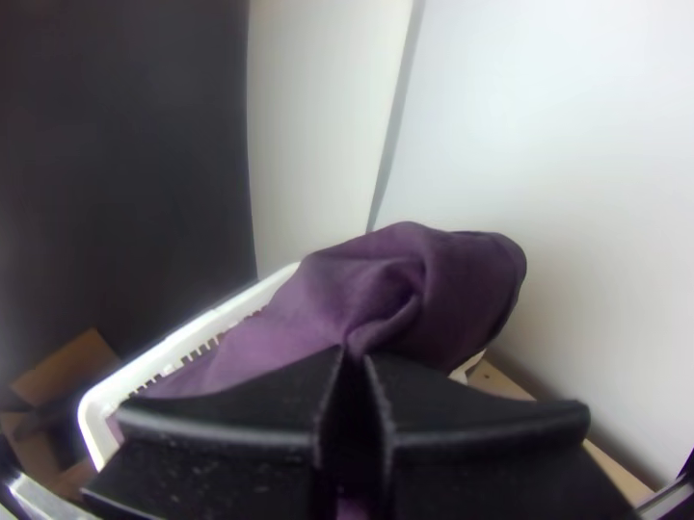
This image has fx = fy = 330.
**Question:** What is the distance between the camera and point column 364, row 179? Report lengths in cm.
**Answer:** Roughly 75.8cm from the viewpoint.

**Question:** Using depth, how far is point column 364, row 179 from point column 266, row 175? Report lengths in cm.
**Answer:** Somewhere around 44.8cm.

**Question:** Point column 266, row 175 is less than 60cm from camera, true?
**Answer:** no

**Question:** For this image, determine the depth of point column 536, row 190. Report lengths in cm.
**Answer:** Point column 536, row 190 sits about 47.7cm away.

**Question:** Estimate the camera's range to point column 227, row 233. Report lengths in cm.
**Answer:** Point column 227, row 233 sits about 124.1cm away.

